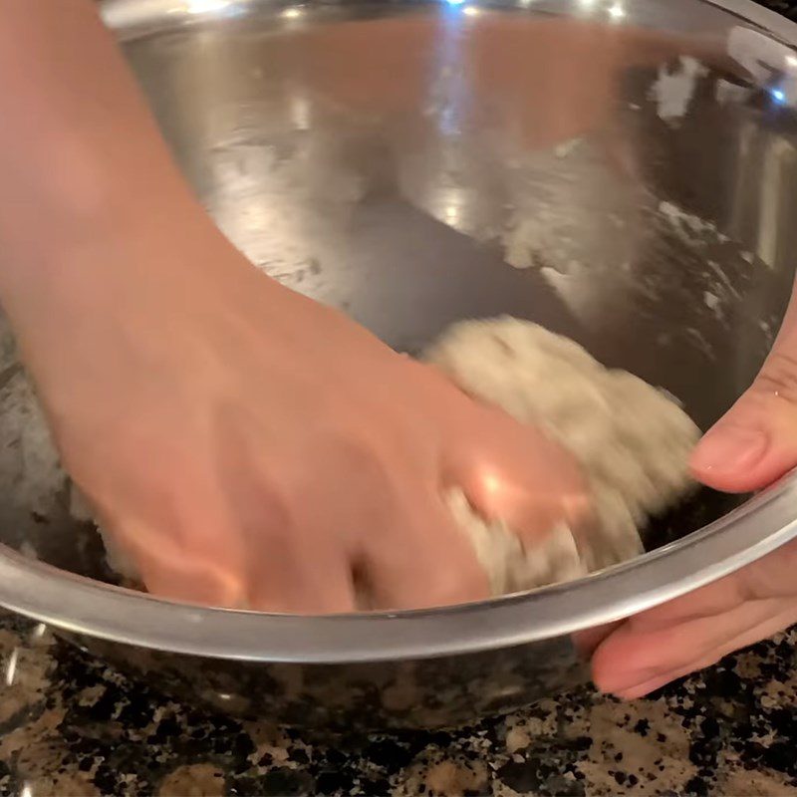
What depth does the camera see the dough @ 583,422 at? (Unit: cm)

about 47.0 cm

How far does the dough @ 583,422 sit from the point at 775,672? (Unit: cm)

about 9.4 cm

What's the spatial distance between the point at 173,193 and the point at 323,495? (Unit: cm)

about 8.9 cm

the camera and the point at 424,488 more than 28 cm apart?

yep

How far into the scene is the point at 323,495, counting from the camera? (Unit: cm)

about 39.2 cm

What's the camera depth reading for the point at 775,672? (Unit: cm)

about 41.6 cm

